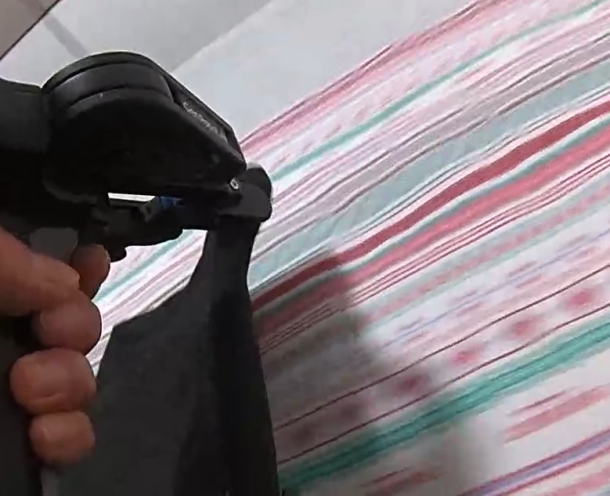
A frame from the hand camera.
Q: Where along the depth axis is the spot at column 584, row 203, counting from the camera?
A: The spot at column 584, row 203 lies at roughly 8.8 inches from the camera.
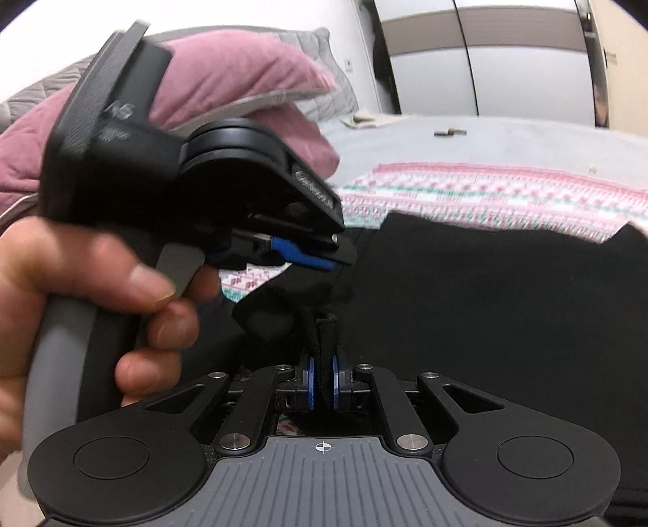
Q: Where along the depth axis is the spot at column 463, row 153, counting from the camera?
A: The spot at column 463, row 153 lies at roughly 24.6 inches from the camera.
